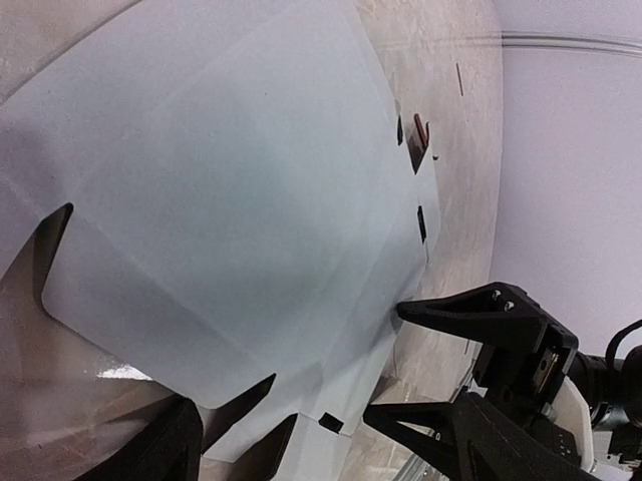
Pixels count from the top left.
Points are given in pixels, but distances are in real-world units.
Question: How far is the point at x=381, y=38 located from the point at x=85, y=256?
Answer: 169 millimetres

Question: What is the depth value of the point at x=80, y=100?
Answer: 61 millimetres

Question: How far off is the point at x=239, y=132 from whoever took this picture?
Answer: 101 millimetres

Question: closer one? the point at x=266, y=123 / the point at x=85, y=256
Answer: the point at x=85, y=256

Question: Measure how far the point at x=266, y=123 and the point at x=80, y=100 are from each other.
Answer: 60 millimetres

